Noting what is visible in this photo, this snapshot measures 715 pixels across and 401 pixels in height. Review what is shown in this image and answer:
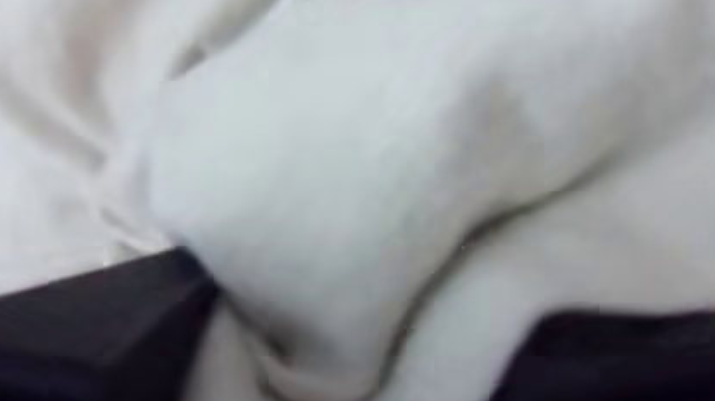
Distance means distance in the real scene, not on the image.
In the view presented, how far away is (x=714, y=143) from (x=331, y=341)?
62 mm

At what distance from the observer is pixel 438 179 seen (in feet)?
0.237

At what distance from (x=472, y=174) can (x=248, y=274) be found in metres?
0.032

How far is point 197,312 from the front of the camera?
68 millimetres

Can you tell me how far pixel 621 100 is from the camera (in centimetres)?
7.7

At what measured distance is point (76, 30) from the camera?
0.353ft

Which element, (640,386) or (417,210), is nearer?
(640,386)

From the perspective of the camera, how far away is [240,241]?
78mm

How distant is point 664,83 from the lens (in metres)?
0.077

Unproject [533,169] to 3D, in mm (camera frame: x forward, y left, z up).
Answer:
(76, -23, 4)

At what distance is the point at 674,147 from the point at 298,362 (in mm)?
61

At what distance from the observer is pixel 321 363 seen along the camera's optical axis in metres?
0.077

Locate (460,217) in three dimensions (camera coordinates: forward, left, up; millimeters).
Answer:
(74, -13, -2)

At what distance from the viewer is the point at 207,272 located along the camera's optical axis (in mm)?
79

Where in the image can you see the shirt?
[565, 24]

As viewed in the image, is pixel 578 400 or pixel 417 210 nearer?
pixel 578 400
